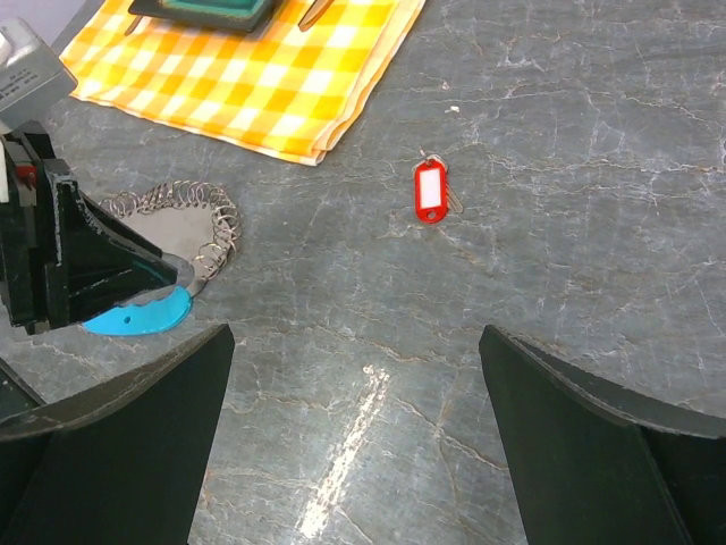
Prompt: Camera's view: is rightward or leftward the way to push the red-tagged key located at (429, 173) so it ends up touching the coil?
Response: Leftward.

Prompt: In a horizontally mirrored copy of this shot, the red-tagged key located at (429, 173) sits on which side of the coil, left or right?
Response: Left.

